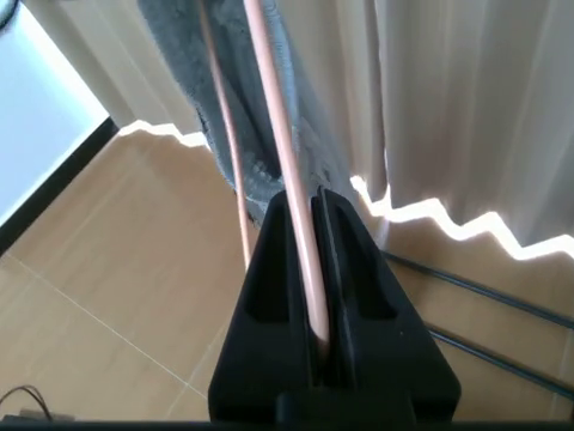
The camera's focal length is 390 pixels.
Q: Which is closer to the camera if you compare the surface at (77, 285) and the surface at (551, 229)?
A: The nearer one is the surface at (551, 229).
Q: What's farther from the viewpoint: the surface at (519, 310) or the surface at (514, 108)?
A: The surface at (519, 310).
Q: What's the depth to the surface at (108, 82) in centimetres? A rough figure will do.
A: About 139 centimetres from the camera.
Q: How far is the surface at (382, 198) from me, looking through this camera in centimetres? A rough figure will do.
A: Maybe 120 centimetres.
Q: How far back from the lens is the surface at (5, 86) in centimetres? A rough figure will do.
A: Maybe 152 centimetres.
